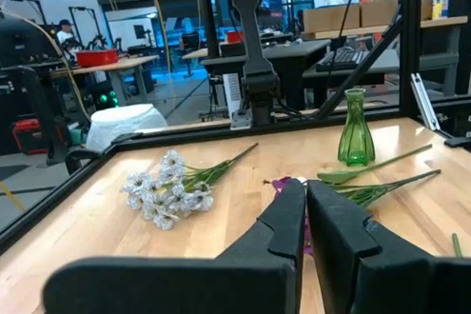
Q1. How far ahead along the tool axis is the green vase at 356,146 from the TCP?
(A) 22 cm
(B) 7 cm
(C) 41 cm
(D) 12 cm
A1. C

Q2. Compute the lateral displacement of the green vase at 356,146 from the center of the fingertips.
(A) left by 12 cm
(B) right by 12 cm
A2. B

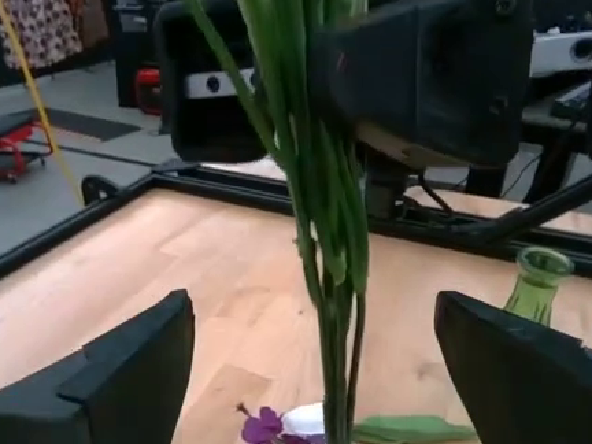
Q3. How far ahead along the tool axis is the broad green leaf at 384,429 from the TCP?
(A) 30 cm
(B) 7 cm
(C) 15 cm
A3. C

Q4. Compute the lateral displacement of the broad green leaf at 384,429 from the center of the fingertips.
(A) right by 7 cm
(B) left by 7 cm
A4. A

